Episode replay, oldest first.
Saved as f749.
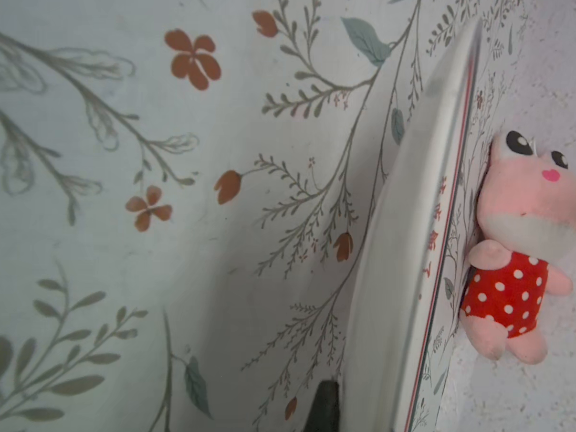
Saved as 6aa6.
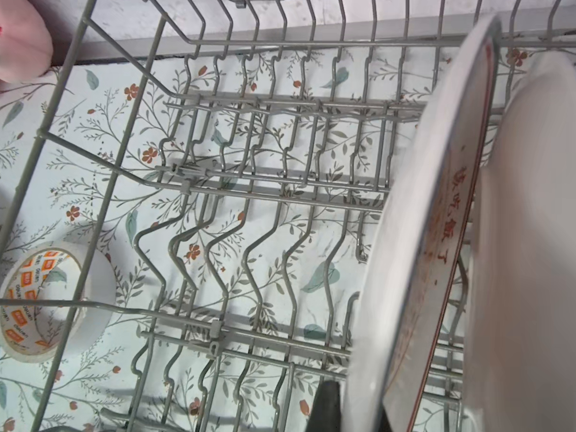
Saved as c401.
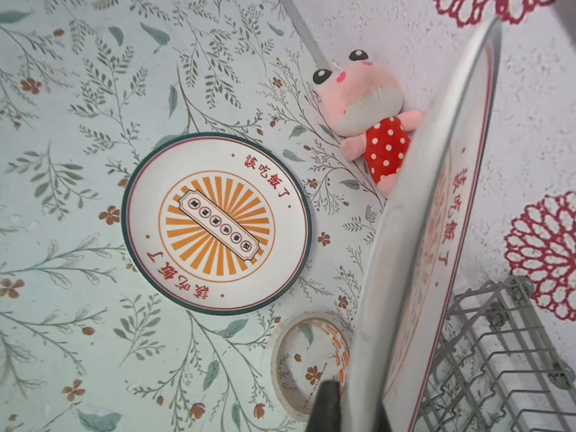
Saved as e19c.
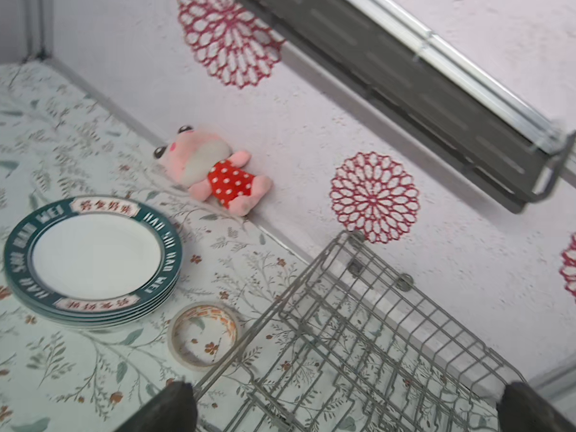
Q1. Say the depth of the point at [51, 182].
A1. 571 mm

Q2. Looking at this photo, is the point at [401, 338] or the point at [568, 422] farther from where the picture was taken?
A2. the point at [401, 338]

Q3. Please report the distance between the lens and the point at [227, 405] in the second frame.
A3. 250 mm

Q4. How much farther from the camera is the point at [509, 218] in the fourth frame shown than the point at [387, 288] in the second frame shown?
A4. 389 mm

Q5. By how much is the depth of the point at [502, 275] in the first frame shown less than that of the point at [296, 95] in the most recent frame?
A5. 293 mm

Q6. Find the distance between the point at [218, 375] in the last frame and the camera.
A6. 424 mm

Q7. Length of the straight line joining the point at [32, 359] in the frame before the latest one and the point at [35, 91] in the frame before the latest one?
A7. 213 mm

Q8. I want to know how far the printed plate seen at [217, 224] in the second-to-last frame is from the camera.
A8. 352 mm

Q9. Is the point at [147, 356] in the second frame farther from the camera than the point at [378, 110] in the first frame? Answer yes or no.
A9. yes

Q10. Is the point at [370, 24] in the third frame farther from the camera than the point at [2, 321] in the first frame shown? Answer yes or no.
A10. yes

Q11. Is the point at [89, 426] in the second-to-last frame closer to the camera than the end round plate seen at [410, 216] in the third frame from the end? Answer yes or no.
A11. no

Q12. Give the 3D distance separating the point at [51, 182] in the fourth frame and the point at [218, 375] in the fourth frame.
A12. 385 mm

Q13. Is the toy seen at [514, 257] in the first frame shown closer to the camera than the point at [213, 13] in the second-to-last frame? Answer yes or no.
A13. yes

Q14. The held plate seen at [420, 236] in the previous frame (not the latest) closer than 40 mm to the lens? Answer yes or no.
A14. no

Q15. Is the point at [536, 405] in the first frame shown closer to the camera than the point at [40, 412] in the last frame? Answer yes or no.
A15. yes

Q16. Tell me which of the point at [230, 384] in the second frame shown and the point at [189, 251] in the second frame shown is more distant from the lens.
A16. the point at [189, 251] in the second frame shown

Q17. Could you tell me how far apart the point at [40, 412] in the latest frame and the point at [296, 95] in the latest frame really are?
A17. 497 mm

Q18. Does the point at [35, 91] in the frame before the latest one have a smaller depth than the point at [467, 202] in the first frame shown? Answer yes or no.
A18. no

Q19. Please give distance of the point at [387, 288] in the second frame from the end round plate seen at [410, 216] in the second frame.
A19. 15 mm

